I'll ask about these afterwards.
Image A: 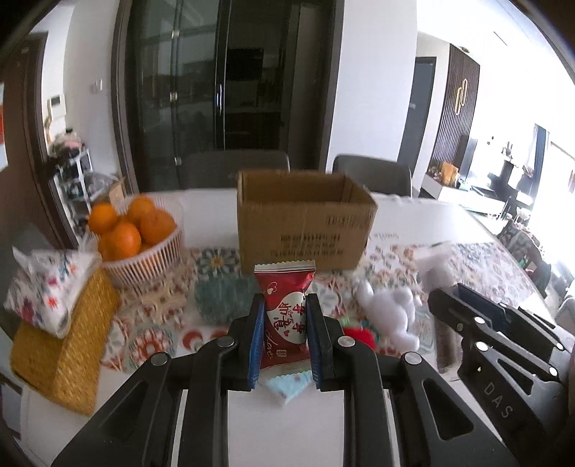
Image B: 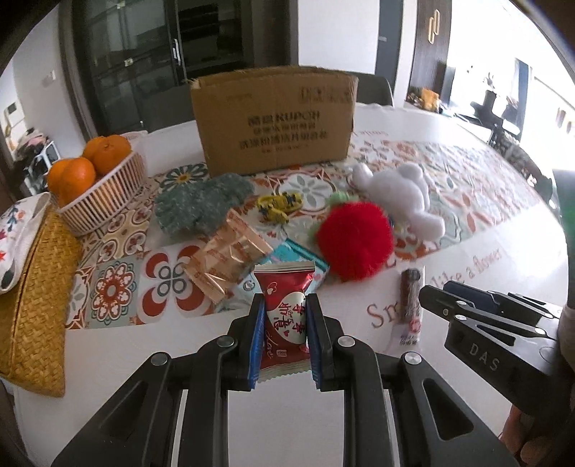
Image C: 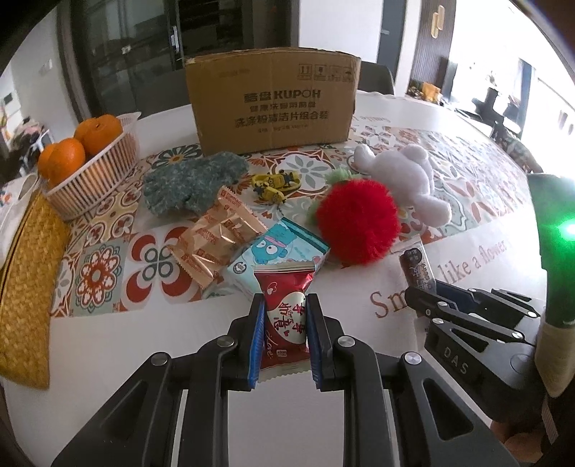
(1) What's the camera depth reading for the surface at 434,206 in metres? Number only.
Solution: 0.199
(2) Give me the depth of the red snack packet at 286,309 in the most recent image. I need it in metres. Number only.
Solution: 0.109
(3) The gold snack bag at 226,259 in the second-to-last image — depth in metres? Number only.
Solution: 0.201
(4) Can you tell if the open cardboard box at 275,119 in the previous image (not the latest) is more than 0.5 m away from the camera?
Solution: Nope.
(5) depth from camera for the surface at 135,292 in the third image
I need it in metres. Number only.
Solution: 0.178
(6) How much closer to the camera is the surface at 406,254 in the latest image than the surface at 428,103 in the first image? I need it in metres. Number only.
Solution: 1.906
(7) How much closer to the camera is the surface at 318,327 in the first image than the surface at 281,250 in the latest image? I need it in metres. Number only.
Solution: 0.085
